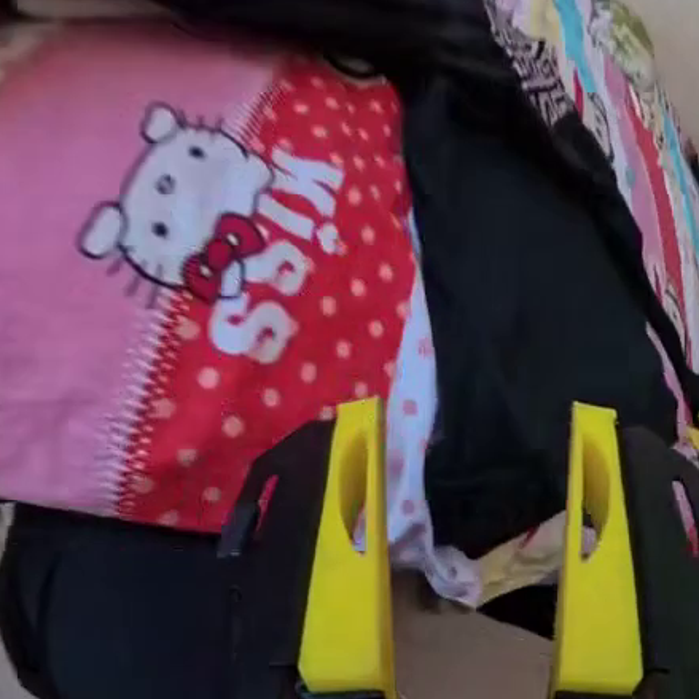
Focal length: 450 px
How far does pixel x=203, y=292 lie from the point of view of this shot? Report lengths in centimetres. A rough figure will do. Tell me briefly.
Seen from the camera, pixel x=203, y=292 lies at a depth of 21cm.

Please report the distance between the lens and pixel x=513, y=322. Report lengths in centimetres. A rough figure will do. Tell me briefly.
Pixel x=513, y=322 has a depth from the camera of 34cm.

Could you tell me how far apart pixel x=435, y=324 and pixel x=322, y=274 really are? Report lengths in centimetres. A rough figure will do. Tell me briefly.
In the real scene, pixel x=435, y=324 and pixel x=322, y=274 are separated by 8cm, point to point.

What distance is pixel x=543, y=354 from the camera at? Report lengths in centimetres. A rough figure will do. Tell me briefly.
In camera coordinates, pixel x=543, y=354 has a depth of 36cm.

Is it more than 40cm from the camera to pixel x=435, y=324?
no

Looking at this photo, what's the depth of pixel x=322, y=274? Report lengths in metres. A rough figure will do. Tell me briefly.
The camera sees pixel x=322, y=274 at a depth of 0.25m.

